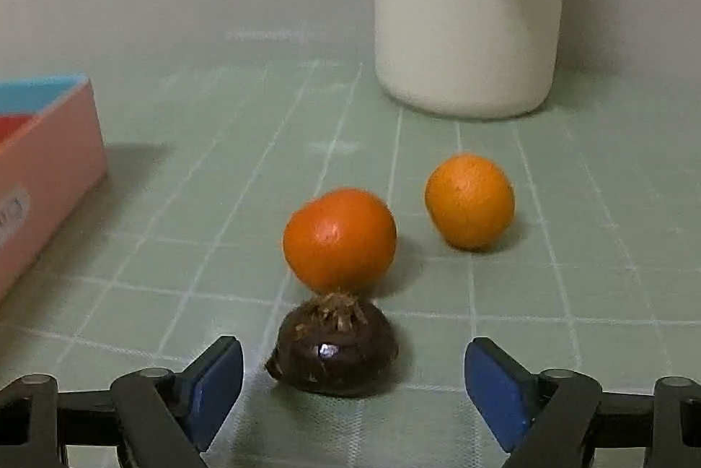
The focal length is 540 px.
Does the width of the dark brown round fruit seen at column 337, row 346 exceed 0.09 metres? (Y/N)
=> N
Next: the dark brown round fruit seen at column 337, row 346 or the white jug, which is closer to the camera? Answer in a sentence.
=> Comparing how far the dark brown round fruit seen at column 337, row 346 and the white jug are from the camera, the nearer is the dark brown round fruit.
